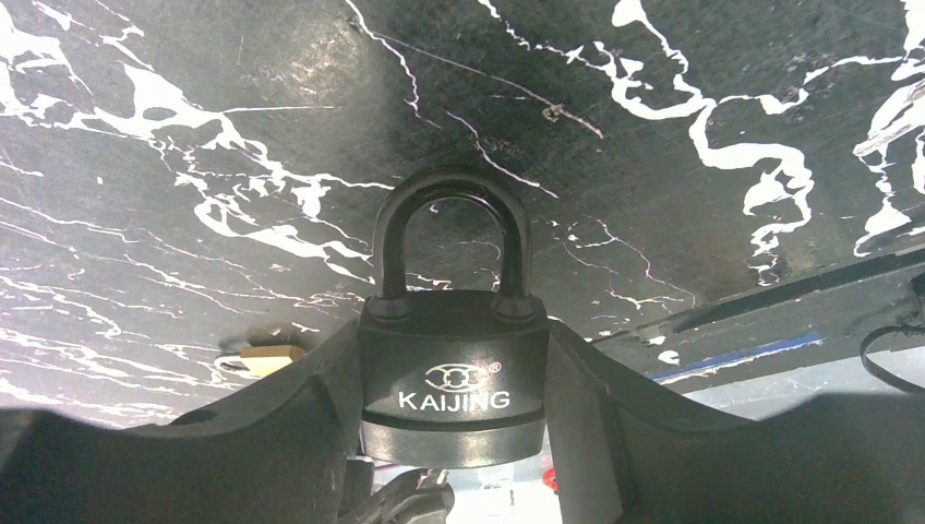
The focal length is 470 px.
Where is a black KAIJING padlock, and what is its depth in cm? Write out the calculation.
Location: (454, 343)
Edges: (453, 168), (453, 467)
Size in pixels = 467 - 168 = 299 px
Actual size ~ 8.6 cm
Depth = focal length * actual size / size in pixels = 470 * 8.6 / 299 = 13.5 cm
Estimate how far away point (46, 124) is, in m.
0.133
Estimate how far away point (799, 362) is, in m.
0.329
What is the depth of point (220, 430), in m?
0.060
